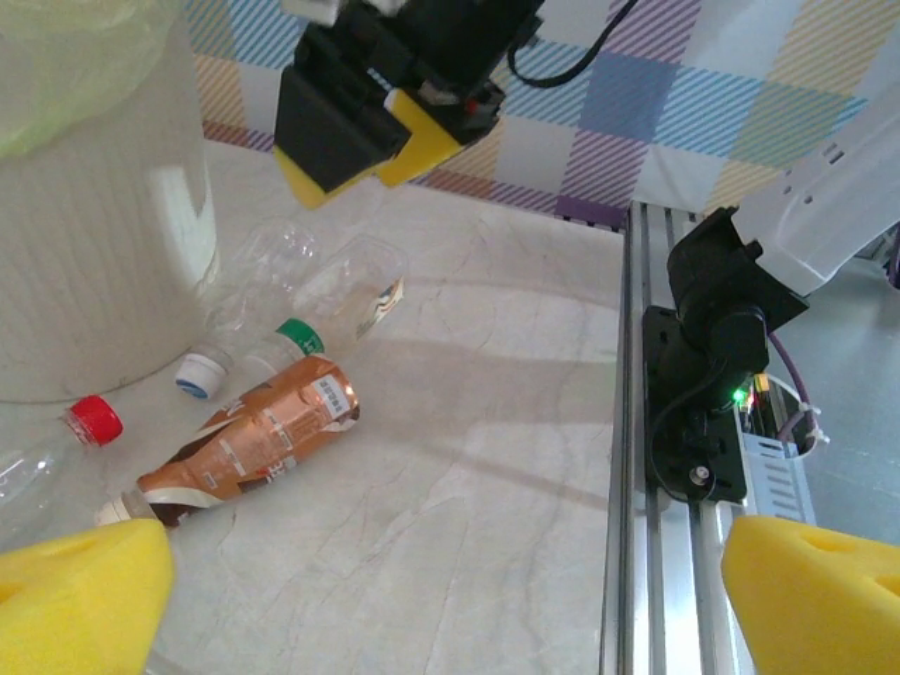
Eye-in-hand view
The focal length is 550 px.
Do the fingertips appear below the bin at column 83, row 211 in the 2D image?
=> Yes.
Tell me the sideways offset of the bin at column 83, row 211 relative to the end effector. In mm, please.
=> 200 millimetres to the left.
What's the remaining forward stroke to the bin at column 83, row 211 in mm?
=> About 237 millimetres.
